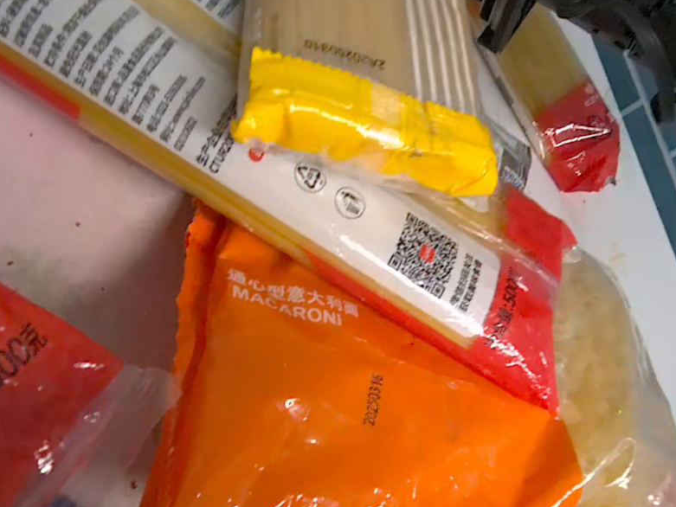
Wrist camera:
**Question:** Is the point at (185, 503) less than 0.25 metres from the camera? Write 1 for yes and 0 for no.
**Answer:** 1

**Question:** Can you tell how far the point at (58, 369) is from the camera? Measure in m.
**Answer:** ~0.133 metres

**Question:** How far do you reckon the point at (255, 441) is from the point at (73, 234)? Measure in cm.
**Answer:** ~9.1 centimetres

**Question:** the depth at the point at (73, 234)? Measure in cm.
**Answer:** ~20.1 centimetres

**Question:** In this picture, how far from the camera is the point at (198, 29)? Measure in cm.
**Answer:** ~20.3 centimetres

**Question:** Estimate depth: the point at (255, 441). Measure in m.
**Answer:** ~0.164 metres

